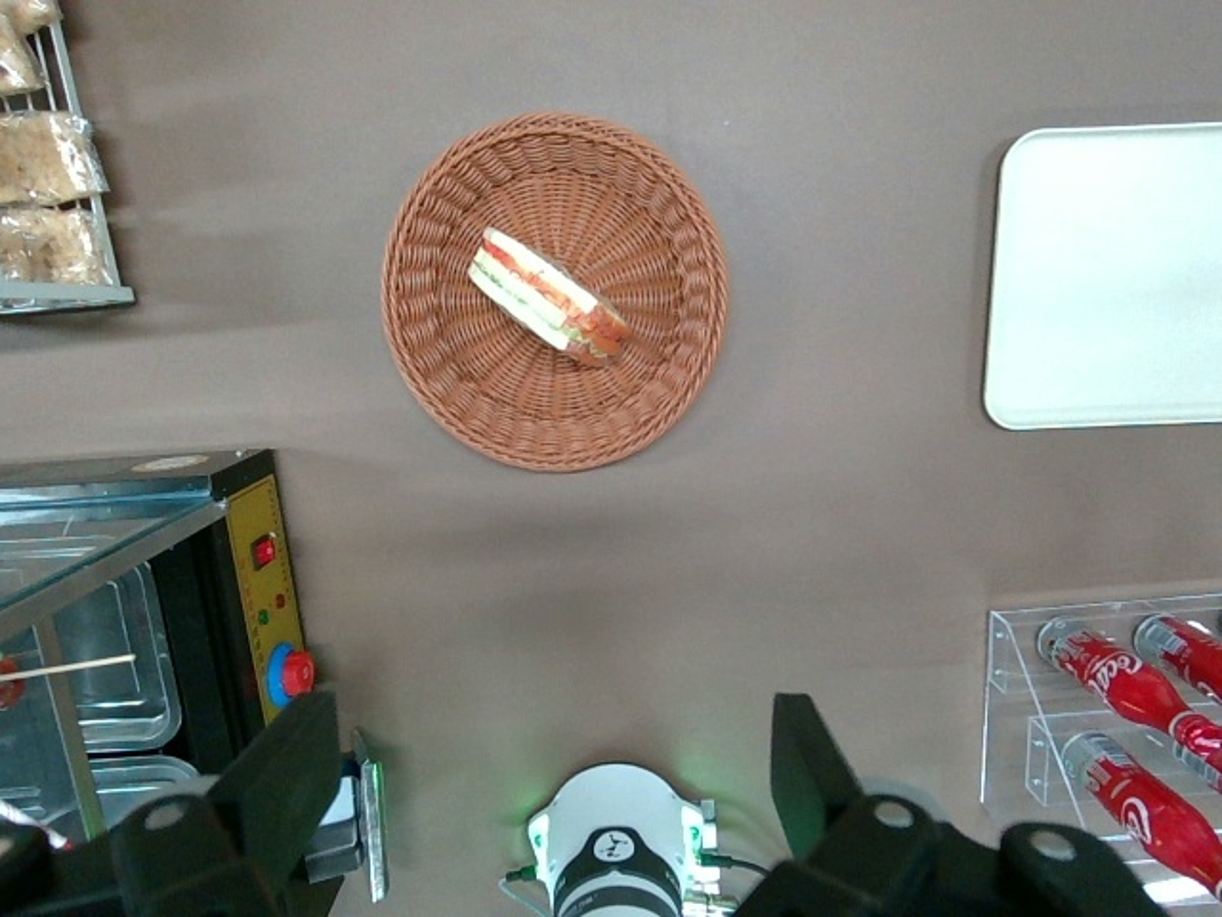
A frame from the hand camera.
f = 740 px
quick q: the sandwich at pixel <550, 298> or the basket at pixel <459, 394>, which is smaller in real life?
the sandwich
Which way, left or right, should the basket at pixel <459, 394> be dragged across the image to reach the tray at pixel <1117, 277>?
right
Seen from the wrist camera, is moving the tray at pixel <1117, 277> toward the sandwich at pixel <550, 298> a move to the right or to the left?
left
